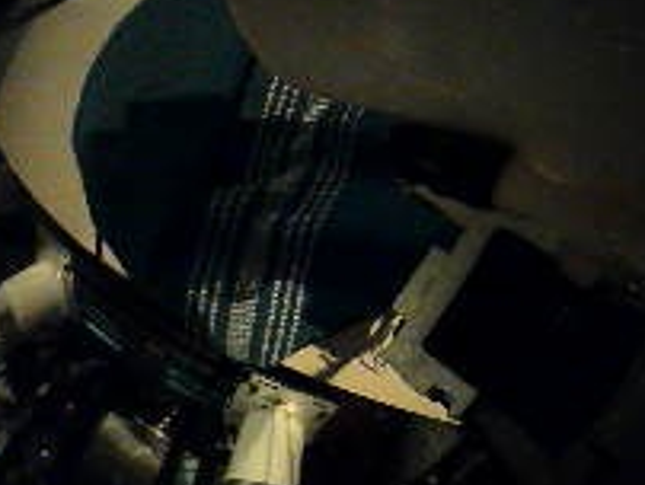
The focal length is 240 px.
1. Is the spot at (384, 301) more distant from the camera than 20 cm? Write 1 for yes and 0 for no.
0
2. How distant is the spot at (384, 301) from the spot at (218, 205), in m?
About 0.117 m.
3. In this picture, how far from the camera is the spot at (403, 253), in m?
About 0.140 m.
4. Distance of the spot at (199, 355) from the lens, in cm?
About 32.3 cm.
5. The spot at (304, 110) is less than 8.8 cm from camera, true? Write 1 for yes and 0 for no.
0
